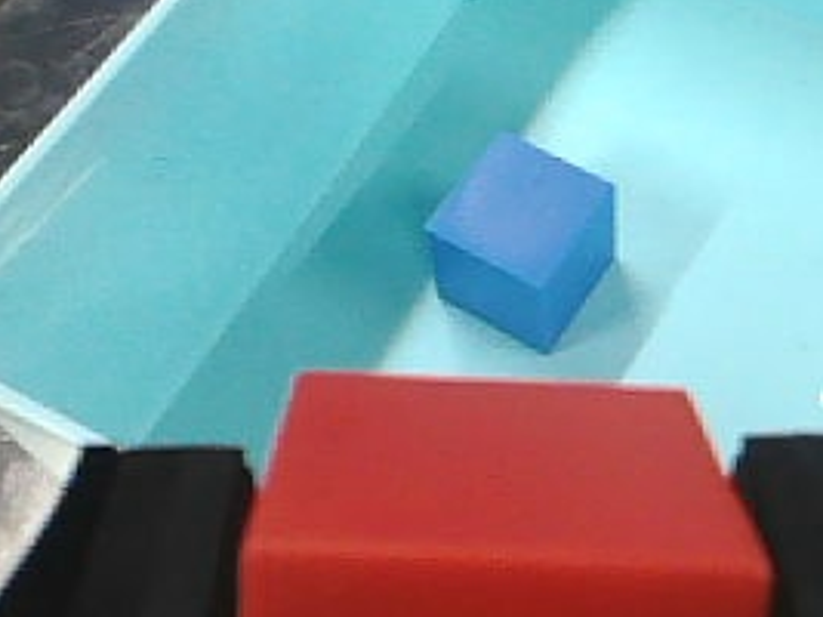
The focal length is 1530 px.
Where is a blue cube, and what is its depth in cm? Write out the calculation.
Position in the image: (525, 239)
Opposite edges: (478, 317), (566, 161)
Size in pixels = √((566 − 478)² + (317 − 161)²) = 179 px
Real size ≈ 4.6 cm
Depth = focal length × real size / size in pixels = 1530 × 4.6 / 179 = 39.3 cm
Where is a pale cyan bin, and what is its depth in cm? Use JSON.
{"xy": [325, 72], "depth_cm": 39.7}
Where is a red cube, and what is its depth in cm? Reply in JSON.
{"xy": [507, 569], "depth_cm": 9.5}
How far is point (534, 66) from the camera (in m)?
0.44
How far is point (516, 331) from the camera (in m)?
0.38
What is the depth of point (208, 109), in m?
0.36
